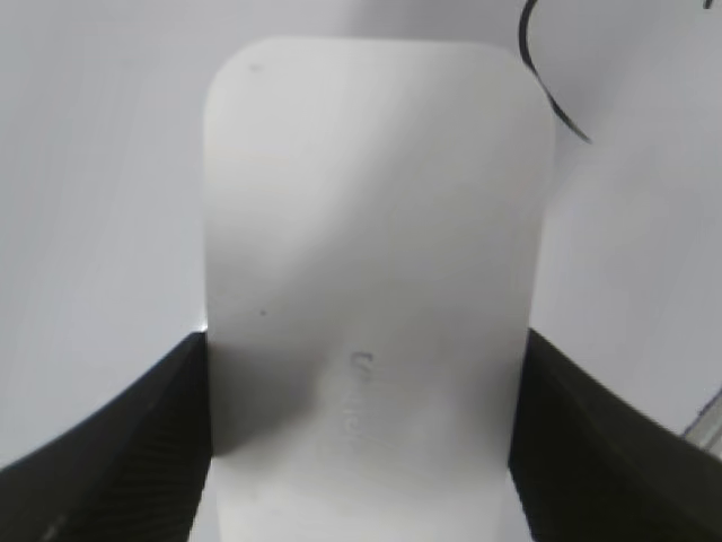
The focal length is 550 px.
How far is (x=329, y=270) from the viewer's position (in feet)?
0.33

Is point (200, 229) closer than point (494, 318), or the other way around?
point (494, 318)

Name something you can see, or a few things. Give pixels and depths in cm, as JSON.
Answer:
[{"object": "black marker stroke", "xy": [525, 34], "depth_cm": 21.2}, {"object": "eraser", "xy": [373, 282], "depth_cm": 9.9}]

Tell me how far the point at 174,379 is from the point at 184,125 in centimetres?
15.2

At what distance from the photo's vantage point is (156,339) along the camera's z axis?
0.792ft

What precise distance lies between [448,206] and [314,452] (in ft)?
0.18

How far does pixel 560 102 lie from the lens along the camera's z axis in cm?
21.7

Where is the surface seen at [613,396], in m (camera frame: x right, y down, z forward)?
(0.040, 0.024, 0.090)

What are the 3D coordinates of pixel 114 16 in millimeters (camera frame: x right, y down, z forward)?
(-95, -89, 213)

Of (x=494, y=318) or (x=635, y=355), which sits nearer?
(x=494, y=318)

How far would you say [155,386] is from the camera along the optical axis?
91mm

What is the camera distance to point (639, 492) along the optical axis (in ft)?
0.22

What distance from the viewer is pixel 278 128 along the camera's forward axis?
9.4 cm

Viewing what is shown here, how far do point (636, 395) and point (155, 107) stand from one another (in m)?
0.23

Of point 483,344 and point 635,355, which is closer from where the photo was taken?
point 483,344

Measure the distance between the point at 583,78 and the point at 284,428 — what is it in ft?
0.58

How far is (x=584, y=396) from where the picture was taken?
0.293 feet

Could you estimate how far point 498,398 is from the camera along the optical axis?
10.4 cm
